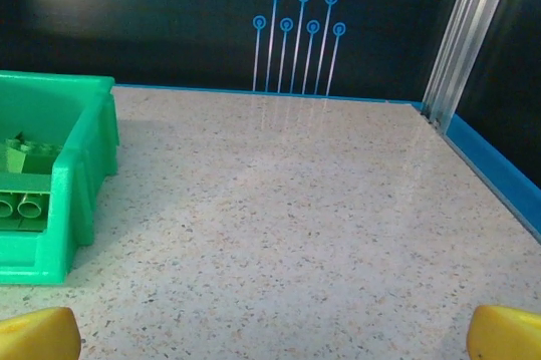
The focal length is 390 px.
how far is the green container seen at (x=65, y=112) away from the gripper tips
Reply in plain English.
Something like 313 millimetres.
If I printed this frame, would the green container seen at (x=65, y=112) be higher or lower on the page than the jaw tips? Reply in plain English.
The green container seen at (x=65, y=112) is higher in the frame.
